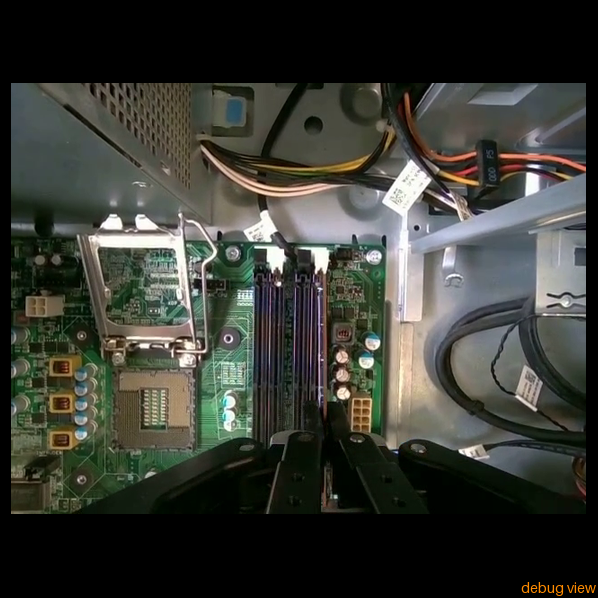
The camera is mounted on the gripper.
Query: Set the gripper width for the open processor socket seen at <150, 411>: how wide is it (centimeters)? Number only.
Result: 4.0
